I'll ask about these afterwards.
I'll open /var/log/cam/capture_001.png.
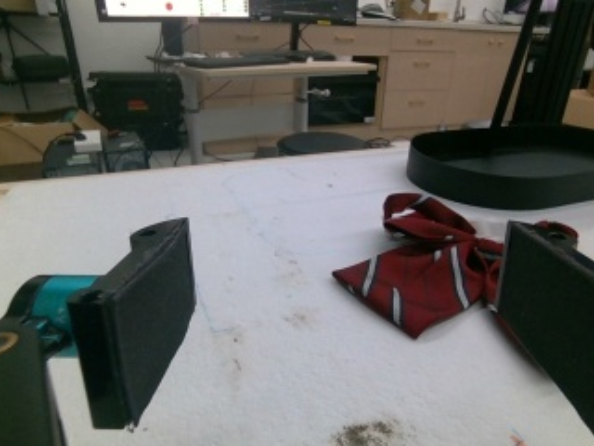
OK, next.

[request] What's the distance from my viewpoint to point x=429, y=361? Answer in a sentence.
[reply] It's roughly 18 centimetres from the lens.
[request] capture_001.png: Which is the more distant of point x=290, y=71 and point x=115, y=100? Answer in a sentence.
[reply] I think point x=115, y=100.
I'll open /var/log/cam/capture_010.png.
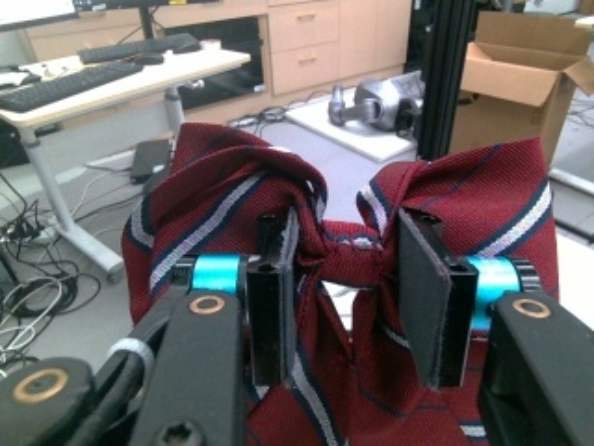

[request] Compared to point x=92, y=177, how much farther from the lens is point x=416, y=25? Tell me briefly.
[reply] Roughly 119 centimetres.
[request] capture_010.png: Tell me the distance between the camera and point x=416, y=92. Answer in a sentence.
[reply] Point x=416, y=92 sits about 239 centimetres away.
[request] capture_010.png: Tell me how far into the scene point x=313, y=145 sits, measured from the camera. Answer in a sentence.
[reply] I'd say 232 centimetres.
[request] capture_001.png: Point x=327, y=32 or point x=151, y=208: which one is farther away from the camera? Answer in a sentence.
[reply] My answer is point x=327, y=32.
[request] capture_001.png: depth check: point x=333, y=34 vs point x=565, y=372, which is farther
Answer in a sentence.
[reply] Point x=333, y=34 lies farther out.
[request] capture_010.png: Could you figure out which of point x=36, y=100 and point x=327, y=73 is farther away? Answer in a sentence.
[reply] It's point x=327, y=73.
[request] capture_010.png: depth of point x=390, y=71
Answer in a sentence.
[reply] I'd say 340 centimetres.
